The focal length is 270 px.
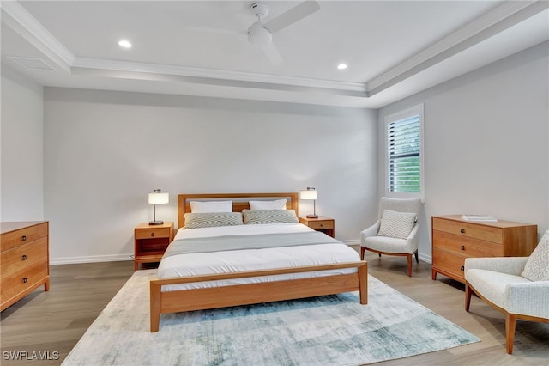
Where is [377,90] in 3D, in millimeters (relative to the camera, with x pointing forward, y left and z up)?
(4492, -1700, 1530)

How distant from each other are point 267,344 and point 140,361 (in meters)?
0.93

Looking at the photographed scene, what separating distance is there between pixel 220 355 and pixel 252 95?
12.4 ft

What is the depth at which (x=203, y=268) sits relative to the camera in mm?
2451

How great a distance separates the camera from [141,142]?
447 cm

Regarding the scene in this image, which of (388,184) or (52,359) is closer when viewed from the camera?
(52,359)

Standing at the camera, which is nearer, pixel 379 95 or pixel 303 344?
pixel 303 344

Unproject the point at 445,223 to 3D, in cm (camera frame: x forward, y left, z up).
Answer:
(339, -214, -51)

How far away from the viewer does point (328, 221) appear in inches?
183

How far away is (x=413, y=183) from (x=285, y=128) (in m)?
2.46

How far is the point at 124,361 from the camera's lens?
1.94 m

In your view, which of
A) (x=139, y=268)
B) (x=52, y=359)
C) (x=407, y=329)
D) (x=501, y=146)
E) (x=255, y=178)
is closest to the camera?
(x=52, y=359)

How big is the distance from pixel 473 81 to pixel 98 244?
19.5 feet

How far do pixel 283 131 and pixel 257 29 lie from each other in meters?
2.73

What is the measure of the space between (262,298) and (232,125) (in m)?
3.17

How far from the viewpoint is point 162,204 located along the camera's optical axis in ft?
14.9

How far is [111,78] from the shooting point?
12.3 ft

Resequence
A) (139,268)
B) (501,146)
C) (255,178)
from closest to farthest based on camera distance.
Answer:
1. (501,146)
2. (139,268)
3. (255,178)

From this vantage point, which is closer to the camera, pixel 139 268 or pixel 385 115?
pixel 139 268

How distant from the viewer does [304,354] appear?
2020 mm

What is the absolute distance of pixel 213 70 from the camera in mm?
3969

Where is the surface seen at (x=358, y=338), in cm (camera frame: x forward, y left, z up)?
(220, -68, -127)

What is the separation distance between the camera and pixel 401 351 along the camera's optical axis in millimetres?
2035
